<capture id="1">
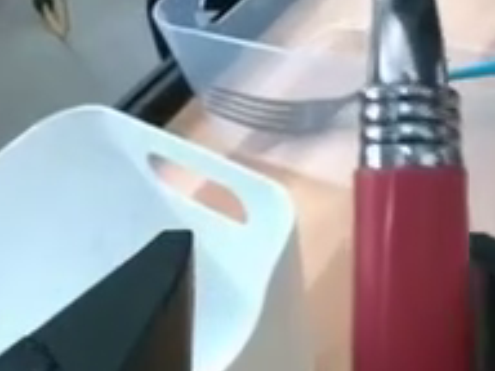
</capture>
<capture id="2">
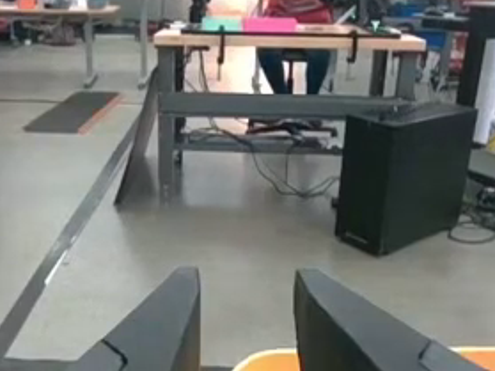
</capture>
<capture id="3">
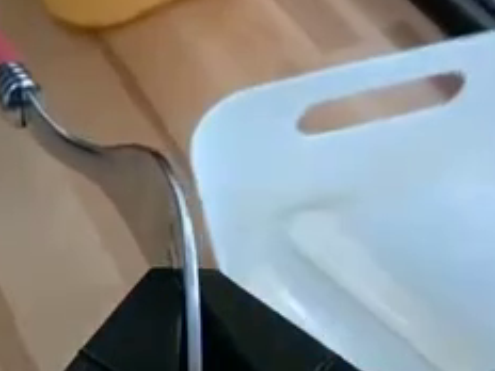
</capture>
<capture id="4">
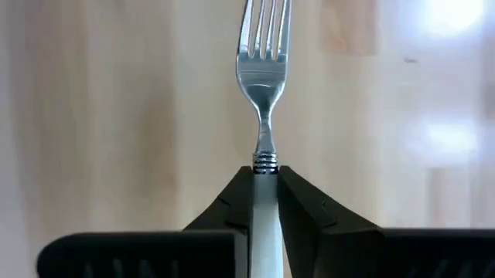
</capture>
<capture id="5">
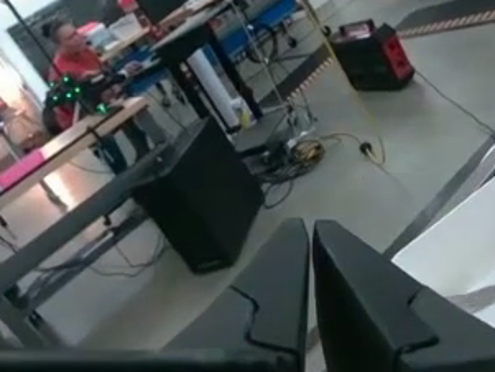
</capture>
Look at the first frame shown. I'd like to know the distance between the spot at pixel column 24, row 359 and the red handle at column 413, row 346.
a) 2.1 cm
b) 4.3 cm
b)
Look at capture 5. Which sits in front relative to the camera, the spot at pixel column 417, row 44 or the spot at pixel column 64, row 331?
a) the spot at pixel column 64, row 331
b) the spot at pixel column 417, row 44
a)
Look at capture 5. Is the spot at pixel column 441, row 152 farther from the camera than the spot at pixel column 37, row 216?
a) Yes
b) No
b)
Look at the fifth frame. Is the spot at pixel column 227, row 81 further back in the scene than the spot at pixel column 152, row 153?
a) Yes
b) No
a)
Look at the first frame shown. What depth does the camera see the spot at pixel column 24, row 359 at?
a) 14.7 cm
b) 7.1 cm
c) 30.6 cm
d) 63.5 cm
b)
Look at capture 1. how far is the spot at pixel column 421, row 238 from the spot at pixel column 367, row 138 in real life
1.4 cm
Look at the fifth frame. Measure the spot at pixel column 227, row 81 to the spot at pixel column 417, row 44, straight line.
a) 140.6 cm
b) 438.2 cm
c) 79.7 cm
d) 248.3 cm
a)
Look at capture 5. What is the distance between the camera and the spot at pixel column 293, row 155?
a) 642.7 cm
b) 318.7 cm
b)
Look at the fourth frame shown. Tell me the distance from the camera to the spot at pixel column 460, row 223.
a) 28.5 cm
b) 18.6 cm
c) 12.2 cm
b)
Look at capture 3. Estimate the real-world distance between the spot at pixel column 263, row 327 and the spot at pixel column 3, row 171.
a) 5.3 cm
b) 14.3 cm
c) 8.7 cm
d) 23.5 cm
d)
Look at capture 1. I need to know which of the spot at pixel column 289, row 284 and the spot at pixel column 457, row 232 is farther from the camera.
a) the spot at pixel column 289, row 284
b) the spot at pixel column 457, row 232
a)
